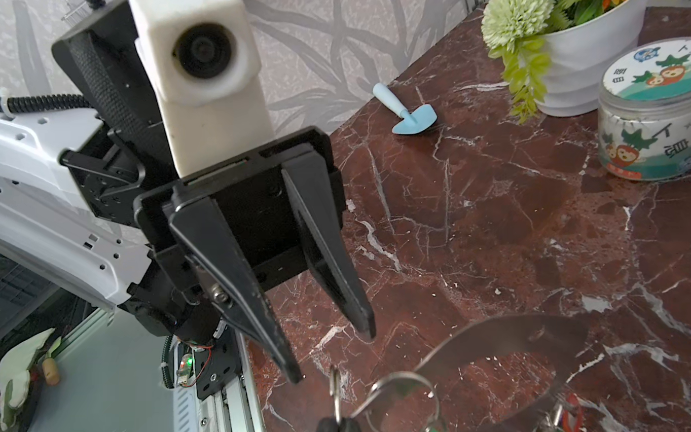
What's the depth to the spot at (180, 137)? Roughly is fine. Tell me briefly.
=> The camera is 153 mm from the spot at (180, 137).
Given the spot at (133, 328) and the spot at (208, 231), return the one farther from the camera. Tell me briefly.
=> The spot at (133, 328) is farther.
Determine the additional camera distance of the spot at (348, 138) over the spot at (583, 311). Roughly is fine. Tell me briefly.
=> It's 383 mm farther away.
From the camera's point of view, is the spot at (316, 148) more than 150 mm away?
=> yes
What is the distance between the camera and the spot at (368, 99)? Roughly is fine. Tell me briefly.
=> 813 mm.
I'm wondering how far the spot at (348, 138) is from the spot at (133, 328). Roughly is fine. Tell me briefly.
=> Close to 541 mm.
